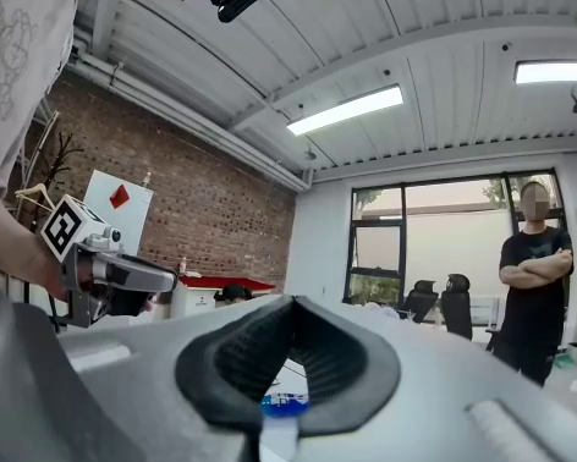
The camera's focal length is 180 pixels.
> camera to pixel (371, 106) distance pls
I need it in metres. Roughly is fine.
Pixel (371, 106) sits about 1.32 m away.
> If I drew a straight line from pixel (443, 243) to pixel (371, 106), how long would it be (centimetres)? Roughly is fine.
Around 231 cm.
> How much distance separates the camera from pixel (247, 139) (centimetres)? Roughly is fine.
About 277 cm from the camera.
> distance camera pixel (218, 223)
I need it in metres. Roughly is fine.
Estimated at 2.60 m.
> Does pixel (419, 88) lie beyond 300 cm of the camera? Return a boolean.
False
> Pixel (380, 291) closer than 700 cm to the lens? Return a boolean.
True
